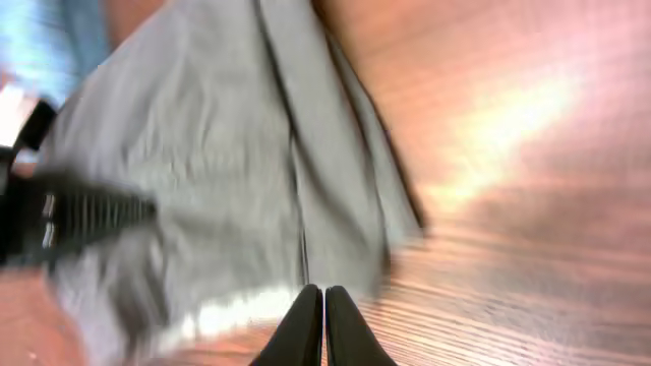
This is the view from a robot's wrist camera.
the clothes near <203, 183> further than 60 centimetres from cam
no
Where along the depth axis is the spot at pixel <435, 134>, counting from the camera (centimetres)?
21.0 centimetres
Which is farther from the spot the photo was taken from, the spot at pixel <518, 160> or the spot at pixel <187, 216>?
the spot at pixel <187, 216>
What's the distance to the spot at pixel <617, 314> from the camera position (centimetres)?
16.6 centimetres
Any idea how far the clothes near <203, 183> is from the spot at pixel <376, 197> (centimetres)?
15.3 centimetres
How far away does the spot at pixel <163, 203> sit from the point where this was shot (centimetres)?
30.2 centimetres
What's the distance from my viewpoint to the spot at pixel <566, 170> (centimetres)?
17.3 centimetres
